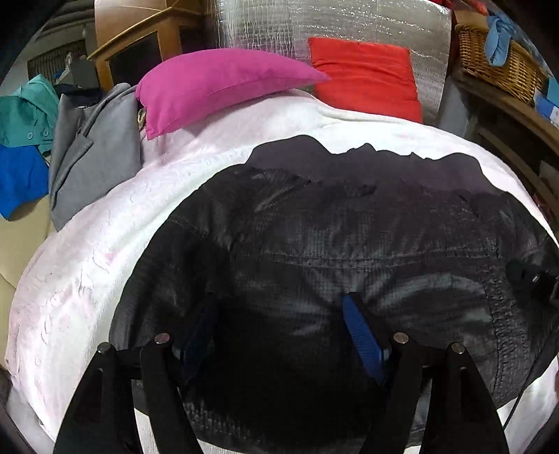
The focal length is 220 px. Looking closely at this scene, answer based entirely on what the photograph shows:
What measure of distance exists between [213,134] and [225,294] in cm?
39.9

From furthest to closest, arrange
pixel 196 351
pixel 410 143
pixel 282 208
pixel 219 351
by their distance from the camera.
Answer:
pixel 410 143
pixel 282 208
pixel 219 351
pixel 196 351

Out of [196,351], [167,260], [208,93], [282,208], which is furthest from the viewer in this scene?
[208,93]

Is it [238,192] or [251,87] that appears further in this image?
[251,87]

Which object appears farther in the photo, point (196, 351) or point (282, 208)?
point (282, 208)

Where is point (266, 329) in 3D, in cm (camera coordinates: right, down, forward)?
(-0.7, 5.0, 11.3)

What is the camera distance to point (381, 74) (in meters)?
0.52

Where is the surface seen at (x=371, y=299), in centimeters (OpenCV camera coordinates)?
(5.4, 3.5, 11.4)

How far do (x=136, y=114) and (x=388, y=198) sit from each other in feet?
1.85

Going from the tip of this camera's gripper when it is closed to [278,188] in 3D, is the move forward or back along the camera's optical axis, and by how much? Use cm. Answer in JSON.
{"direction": "forward", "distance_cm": 6.2}

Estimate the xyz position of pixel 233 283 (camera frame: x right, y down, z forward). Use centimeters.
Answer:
(-2.9, 2.8, 13.4)

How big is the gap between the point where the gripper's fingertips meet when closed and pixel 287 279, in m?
0.01

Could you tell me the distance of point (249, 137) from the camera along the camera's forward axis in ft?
1.33

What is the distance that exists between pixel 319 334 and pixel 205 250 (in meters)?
0.10

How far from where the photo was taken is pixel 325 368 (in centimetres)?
9.4

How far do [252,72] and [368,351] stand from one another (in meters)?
0.45

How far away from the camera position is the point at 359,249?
0.13 metres

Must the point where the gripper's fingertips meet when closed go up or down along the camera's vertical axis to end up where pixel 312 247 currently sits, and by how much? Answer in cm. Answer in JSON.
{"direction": "up", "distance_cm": 2.9}

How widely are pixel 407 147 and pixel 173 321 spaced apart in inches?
18.76

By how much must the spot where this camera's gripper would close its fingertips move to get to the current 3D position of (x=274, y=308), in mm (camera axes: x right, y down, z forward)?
(-3, 5, -10)

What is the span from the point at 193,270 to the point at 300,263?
71mm

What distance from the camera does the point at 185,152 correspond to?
1.344 feet

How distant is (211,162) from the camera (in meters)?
0.34

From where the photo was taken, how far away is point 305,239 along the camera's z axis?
0.474 ft

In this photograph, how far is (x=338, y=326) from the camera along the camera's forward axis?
109 millimetres

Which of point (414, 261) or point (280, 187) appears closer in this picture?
point (414, 261)

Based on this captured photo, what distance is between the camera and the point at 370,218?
0.485 ft
